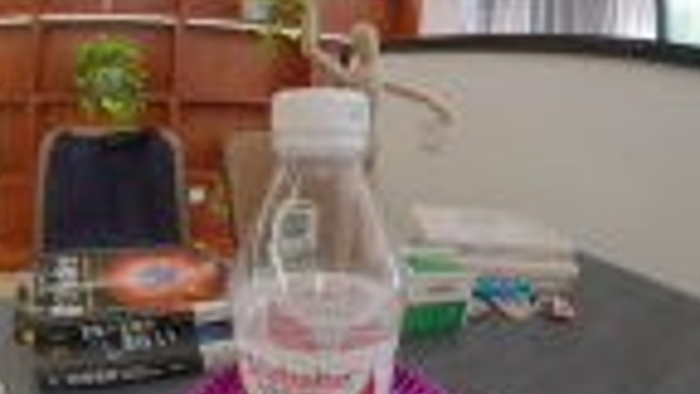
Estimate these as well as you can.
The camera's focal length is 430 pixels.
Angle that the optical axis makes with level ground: 14 deg
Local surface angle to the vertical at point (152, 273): 87 deg
